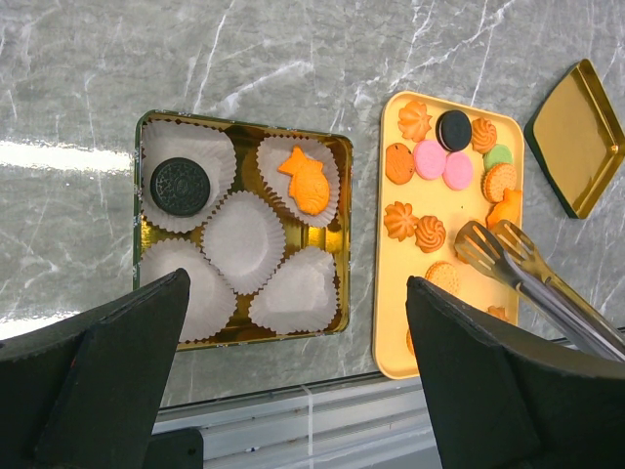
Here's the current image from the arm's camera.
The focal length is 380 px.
Does the right half of the photo contain less or more of the dark chocolate disc @ (179, 183) than the left half? Return JSON. Answer: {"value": "less"}
After rotating the image 360 degrees, does the white paper cup @ (211, 307) appear to the left of the tan swirl @ (431, 232)? Return JSON. Answer: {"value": "yes"}
Turn the photo upside down with a half-turn. Is the tan swirl @ (431, 232) then to the right or left of the dark chocolate disc @ (179, 183)? Return JSON. Answer: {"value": "left"}
When a scanner sweeps this picture from top to bottom, does it reach the dark chocolate disc @ (179, 183) earlier than the white paper cup @ (211, 307)? Return JSON. Answer: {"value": "yes"}
